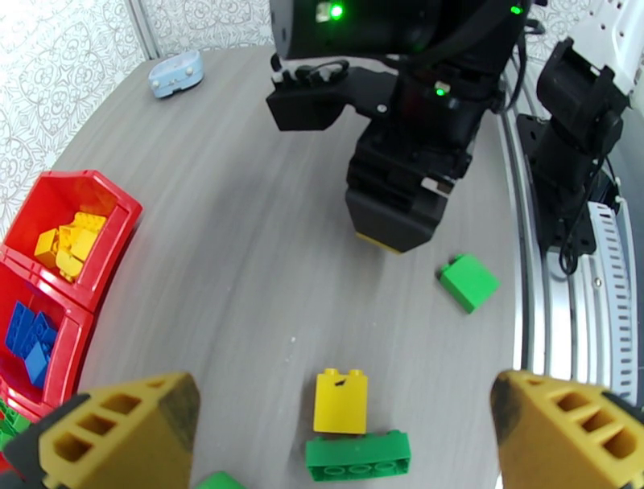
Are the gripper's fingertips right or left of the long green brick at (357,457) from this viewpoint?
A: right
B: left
B: left
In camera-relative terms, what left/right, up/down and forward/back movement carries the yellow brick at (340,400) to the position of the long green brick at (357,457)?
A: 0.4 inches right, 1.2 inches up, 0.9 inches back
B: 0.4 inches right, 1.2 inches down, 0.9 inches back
B: 0.4 inches right, 1.2 inches down, 0.9 inches back
